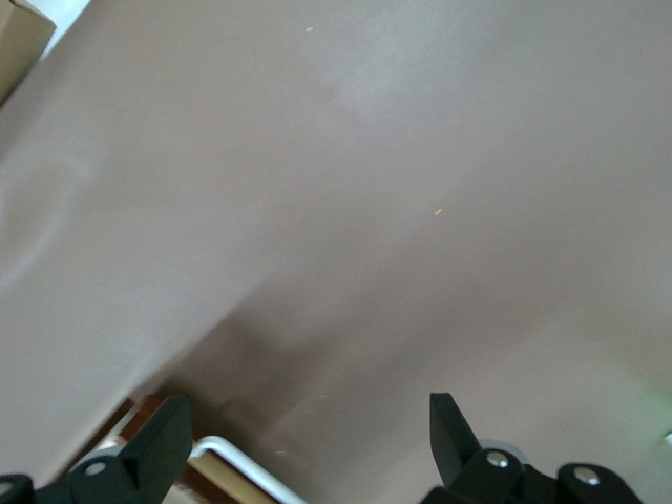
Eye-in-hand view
[request] How far into the scene is the handle at pixel (247, 469), counting from the camera? Give it in mm.
[reply] It's about 455 millimeters away.
[request] If I'm looking through this camera, how far away is the spot at pixel (242, 278)? Give it in mm.
[reply] Around 563 millimeters.
[request] Can you tell how far the spot at pixel (564, 98) is from the camera? Give it in mm.
[reply] Maybe 499 millimeters.
[request] Roughly how far is the spot at pixel (242, 278) from the handle at pixel (247, 469) in the actual scene? Give it in mm.
[reply] Somewhere around 237 millimeters.
[request] Quick one: depth of the spot at pixel (174, 477)? Give it in mm.
[reply] I'd estimate 133 millimeters.
[request] how far is the spot at pixel (515, 339) from the spot at pixel (57, 483) in real life
Give it in mm.
[reply] Around 578 millimeters.
[request] So which is further, the spot at pixel (539, 288) or the spot at pixel (57, 483)?
[reply] The spot at pixel (539, 288) sits farther back.
[request] What's the distance from my viewpoint to the spot at pixel (72, 33)? Give it in mm.
[reply] About 487 millimeters.
